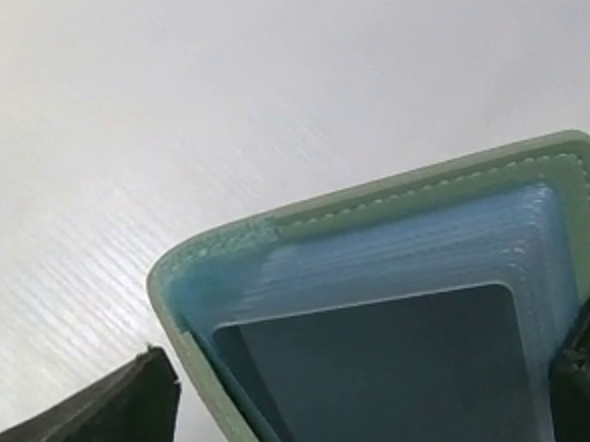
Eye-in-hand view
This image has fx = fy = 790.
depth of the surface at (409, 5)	51.7 centimeters
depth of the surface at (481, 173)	13.2 centimeters
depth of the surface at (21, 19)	40.4 centimeters
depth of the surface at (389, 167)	45.2 centimeters
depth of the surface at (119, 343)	35.1 centimeters
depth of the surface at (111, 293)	35.9 centimeters
